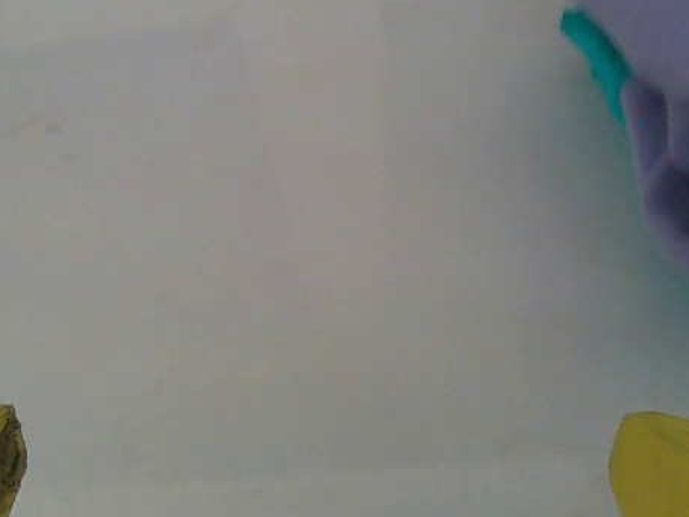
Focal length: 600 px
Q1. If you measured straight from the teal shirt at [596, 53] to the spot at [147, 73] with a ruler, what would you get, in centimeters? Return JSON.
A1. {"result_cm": 19.3}

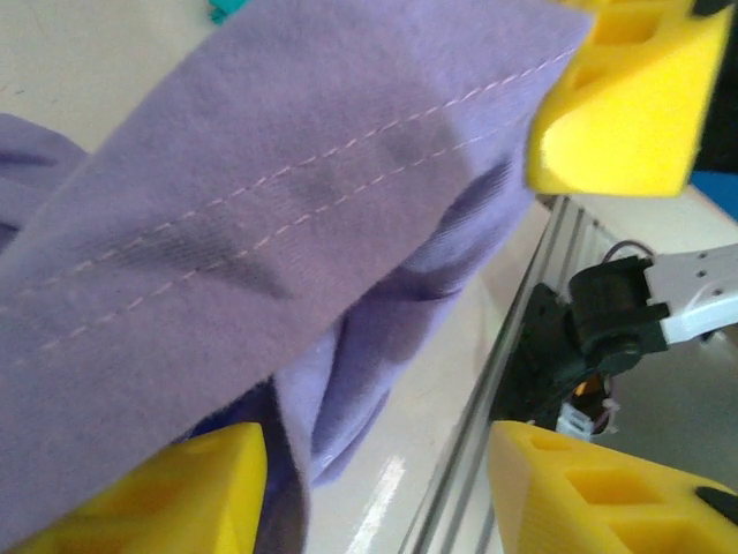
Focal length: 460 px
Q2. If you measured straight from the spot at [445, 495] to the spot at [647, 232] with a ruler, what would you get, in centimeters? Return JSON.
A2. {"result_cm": 52.5}

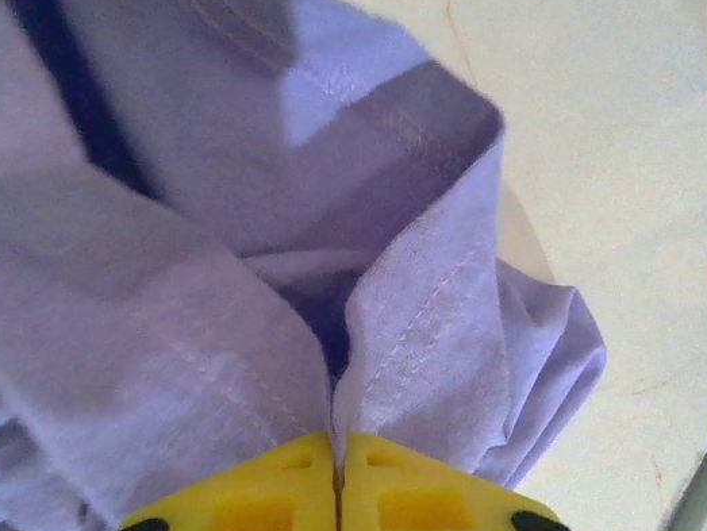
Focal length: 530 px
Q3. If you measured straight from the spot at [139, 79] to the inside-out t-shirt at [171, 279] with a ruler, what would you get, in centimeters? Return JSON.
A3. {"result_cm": 9.2}

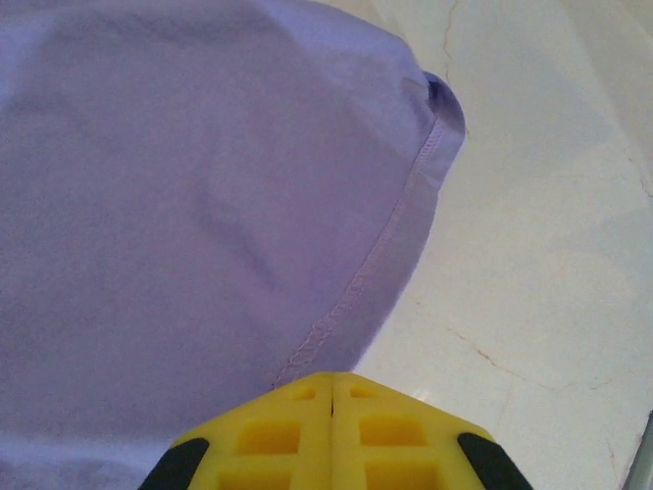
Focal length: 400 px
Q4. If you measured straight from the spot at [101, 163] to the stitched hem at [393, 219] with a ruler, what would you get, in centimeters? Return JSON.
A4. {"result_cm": 16.0}

